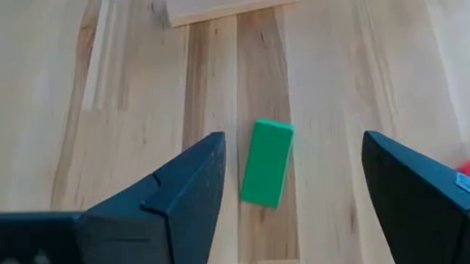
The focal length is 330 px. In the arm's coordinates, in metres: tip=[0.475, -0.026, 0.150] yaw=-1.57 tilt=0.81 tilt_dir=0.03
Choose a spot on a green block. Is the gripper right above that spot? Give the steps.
Green block: pixel (265, 176)
Going straight down, the gripper lands at: (287, 203)
Offset right in the picture ≈ -0.016 m
Offset up in the picture ≈ 0.018 m
Picture right, in the arm's axes = (cos(yaw), sin(yaw)) = (cos(-1.57), sin(-1.57)) = (0.001, -1.000)
Picture up, in the arm's axes = (-sin(yaw), cos(yaw)) = (1.000, 0.001)
Move = offset right × picture right + offset up × picture up = -0.016 × (0.001, -1.000) + 0.018 × (1.000, 0.001) = (0.018, 0.016) m
New position = tip + move = (0.475, -0.026) + (0.018, 0.016) = (0.493, -0.010) m
Distance to move = √(0.018² + 0.016²) = 0.024 m
Lined up (within 0.02 m)? 0.024 ≥ 0.02, so no
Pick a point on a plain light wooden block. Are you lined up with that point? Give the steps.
Plain light wooden block: pixel (210, 1)
Going straight down, the gripper lands at: (287, 203)
Offset right in the picture ≈ -0.066 m
Offset up in the picture ≈ 0.174 m
Picture right, in the arm's axes = (cos(yaw), sin(yaw)) = (cos(-1.57), sin(-1.57)) = (0.001, -1.000)
Picture up, in the arm's axes = (-sin(yaw), cos(yaw)) = (1.000, 0.001)
Move = offset right × picture right + offset up × picture up = -0.066 × (0.001, -1.000) + 0.174 × (1.000, 0.001) = (0.174, 0.066) m
New position = tip + move = (0.475, -0.026) + (0.174, 0.066) = (0.649, 0.040) m
Distance to move = √(0.174² + 0.066²) = 0.186 m
Lined up (within 0.02 m)? 0.186 ≥ 0.02, so no
